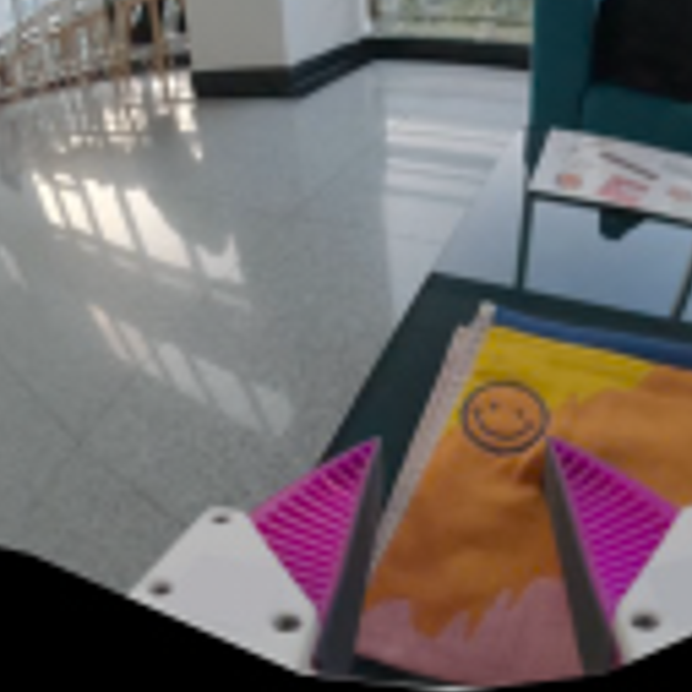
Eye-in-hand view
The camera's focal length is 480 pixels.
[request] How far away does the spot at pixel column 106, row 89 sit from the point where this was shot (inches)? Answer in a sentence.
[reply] Seen from the camera, the spot at pixel column 106, row 89 lies at a depth of 131.9in.
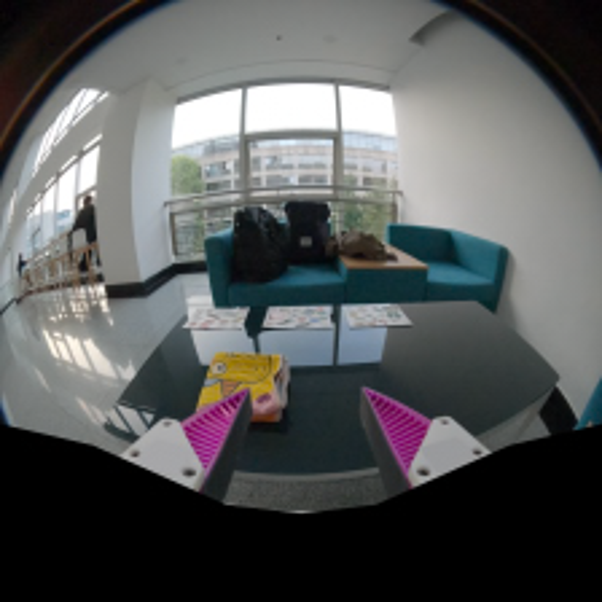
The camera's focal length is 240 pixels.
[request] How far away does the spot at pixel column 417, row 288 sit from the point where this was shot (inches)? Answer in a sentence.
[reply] Seen from the camera, the spot at pixel column 417, row 288 lies at a depth of 45.0in.
